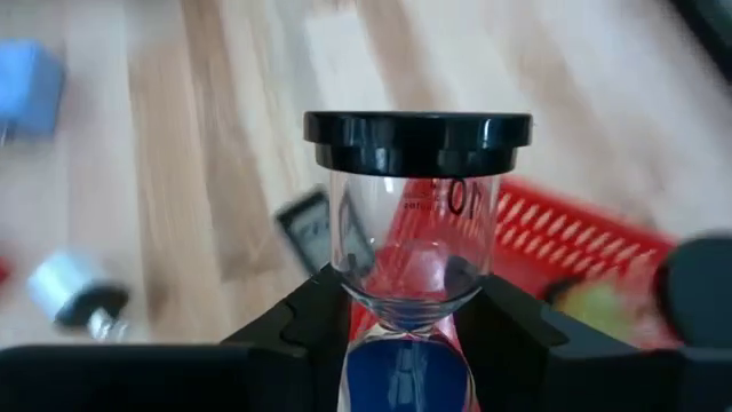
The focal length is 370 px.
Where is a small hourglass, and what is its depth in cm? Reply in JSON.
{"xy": [418, 164], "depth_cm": 6.4}
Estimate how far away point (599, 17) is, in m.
0.280
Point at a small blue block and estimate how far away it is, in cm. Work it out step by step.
Position in the image: (31, 70)
Opposite edges: (32, 41), (32, 134)
Size in pixels = 134 - 41 = 93 px
Physical size ~ 6.3 cm
Distance = focal length * physical size / size in pixels = 370 * 6.3 / 93 = 25.1 cm
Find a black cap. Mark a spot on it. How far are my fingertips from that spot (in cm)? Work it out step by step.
Where the fingertips would meet: pixel (402, 270), depth ~ 10.9 cm
Black cap: pixel (380, 143), depth ~ 6.5 cm
Forward = object depth - fingertip depth = 6.5 - 10.9 = -4.4 cm
Right of the fingertips ~ -0.8 cm
Down from the fingertips ~ -3.0 cm
Total distance = sqrt(forward**2 + right**2 + down**2) = sqrt((-4.4)**2 + (-0.8)**2 + (-3.0)**2) = 5.4 cm
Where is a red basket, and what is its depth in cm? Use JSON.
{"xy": [563, 240], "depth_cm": 19.1}
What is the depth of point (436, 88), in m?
0.261
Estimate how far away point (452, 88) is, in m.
0.260
